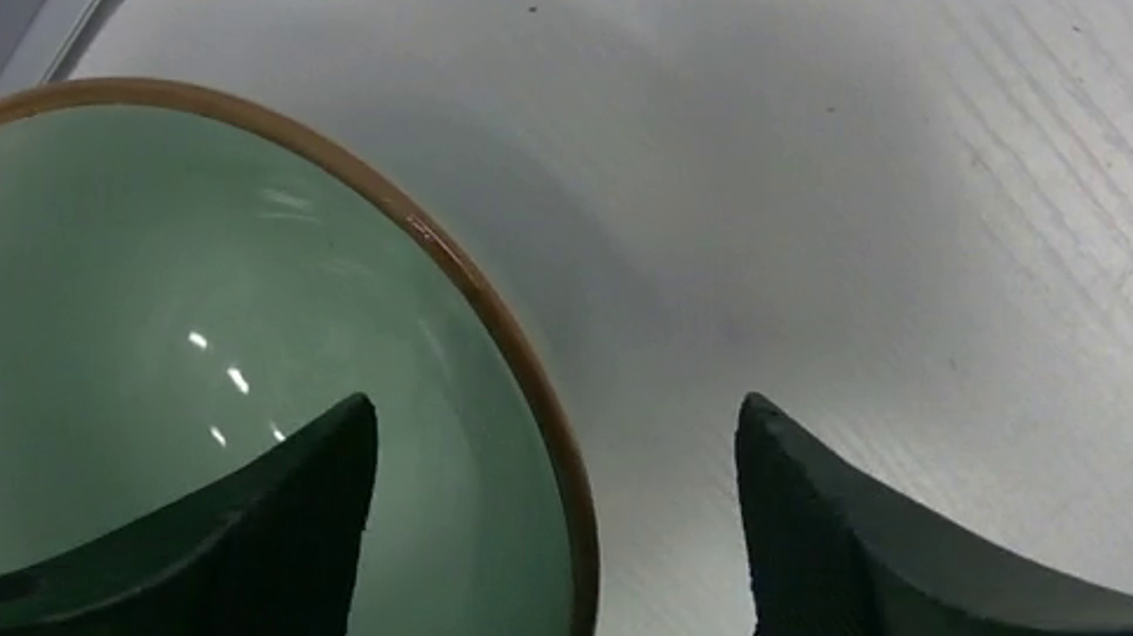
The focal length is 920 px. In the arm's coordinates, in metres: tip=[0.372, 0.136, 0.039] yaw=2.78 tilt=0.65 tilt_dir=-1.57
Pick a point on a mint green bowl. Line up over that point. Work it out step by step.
Mint green bowl: at (137, 353)
Where the gripper would land: (596, 398)
Gap right in the picture ~ -0.077 m
Gap up in the picture ~ 0.012 m
Picture right, in the arm's axes = (cos(yaw), sin(yaw)) = (cos(2.78), sin(2.78)) = (-0.935, 0.354)
Picture up, in the arm's axes = (-sin(yaw), cos(yaw)) = (-0.354, -0.935)
Move = gap right * picture right + gap up * picture up = -0.077 * (-0.935, 0.354) + 0.012 * (-0.354, -0.935) = (0.068, -0.038) m
Goal = tip + move = (0.372, 0.136) + (0.068, -0.038) = (0.440, 0.098) m
Length of the move = sqrt(0.068**2 + (-0.038)**2) = 0.078 m
Lined up to begin with (within 0.02 m)? 0.078 >= 0.02, so no
